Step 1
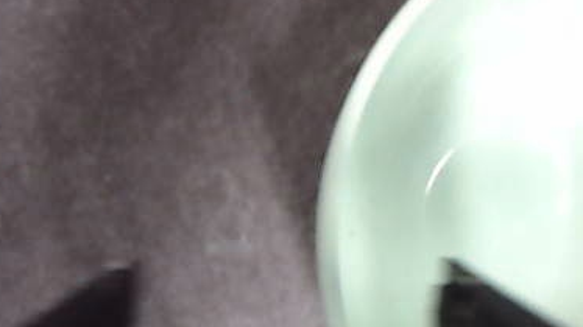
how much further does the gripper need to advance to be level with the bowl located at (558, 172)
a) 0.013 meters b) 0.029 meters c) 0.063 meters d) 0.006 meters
c
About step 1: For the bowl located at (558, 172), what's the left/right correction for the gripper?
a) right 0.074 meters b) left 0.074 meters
a
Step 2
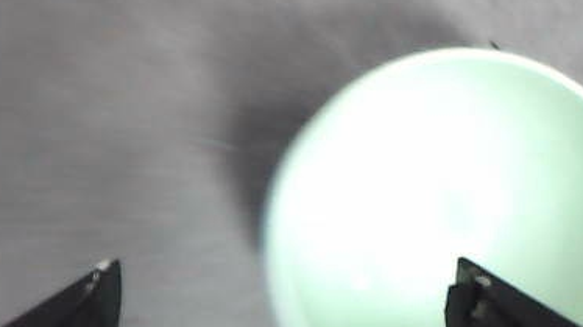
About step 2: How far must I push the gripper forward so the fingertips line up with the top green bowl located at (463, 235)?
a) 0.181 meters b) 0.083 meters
a
